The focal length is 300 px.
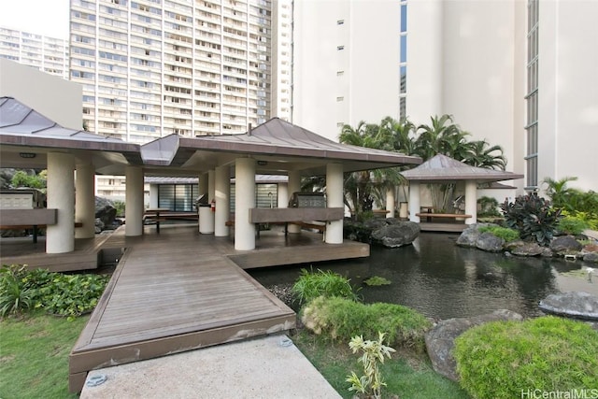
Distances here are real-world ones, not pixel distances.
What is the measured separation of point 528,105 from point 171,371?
26.7 meters

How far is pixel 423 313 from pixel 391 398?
8.86 ft

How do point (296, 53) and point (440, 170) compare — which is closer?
point (440, 170)

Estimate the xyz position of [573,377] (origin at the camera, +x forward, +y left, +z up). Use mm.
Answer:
(2201, -2026, -1319)

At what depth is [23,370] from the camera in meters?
3.08

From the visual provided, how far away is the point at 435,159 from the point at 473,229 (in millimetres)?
6045

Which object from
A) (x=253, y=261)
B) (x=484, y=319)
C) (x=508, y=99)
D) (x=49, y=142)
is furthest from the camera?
(x=508, y=99)

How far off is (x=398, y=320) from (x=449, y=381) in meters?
0.81

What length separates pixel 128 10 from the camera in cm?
4738

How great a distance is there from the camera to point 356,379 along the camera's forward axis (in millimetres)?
2553

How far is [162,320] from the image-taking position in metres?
3.59

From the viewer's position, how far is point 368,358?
2686mm

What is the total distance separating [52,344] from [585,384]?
211 inches

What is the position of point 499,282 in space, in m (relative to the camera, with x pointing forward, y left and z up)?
(6.99, -4.70, -1.95)

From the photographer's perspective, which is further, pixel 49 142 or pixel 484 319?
pixel 49 142

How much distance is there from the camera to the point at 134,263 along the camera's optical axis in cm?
626

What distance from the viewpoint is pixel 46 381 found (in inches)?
114

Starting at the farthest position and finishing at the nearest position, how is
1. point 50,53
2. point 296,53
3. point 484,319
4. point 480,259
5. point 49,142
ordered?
point 50,53 → point 296,53 → point 480,259 → point 49,142 → point 484,319

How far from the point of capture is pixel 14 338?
12.5ft

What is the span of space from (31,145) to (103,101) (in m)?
48.1

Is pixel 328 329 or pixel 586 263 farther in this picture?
pixel 586 263

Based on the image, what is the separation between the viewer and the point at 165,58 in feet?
165

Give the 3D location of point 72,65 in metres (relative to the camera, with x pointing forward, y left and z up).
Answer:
(43.56, 33.13, 19.54)
